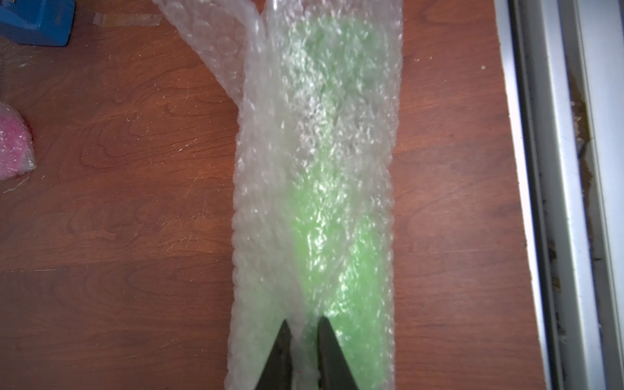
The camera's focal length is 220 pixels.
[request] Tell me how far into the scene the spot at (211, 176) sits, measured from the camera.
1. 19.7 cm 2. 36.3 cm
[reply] 1
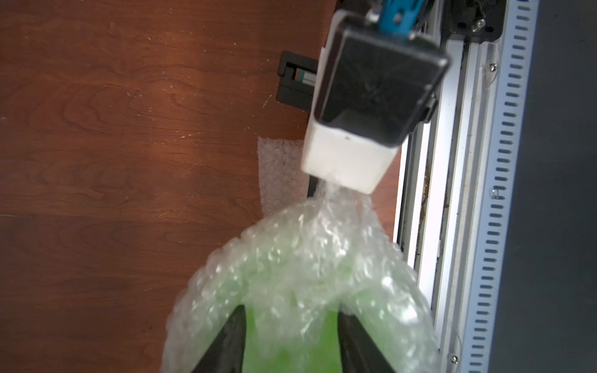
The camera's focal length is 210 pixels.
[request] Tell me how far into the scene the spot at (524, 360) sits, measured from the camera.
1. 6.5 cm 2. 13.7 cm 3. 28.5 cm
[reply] 3
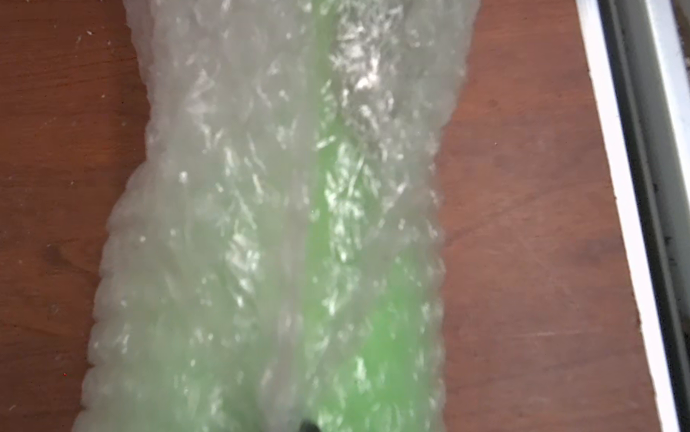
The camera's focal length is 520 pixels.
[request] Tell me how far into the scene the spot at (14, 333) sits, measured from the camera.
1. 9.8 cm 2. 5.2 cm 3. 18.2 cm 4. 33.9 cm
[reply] 3
